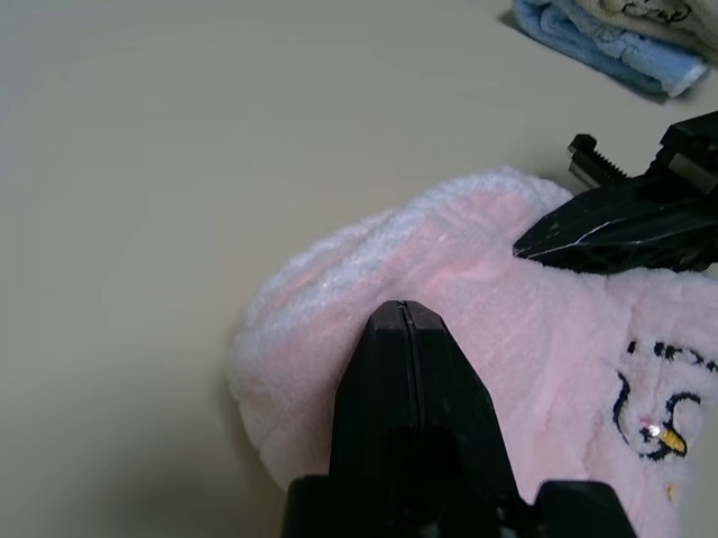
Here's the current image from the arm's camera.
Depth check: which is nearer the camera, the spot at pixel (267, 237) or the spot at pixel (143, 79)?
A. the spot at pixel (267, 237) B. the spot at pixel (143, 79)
A
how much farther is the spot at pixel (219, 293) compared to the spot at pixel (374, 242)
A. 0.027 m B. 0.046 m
B
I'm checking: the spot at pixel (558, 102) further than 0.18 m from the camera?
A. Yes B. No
A
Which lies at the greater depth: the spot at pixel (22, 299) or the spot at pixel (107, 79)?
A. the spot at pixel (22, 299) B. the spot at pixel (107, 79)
B
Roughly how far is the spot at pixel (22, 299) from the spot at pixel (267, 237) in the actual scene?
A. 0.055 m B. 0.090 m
B
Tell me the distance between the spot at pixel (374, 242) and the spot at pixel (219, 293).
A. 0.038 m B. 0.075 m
B
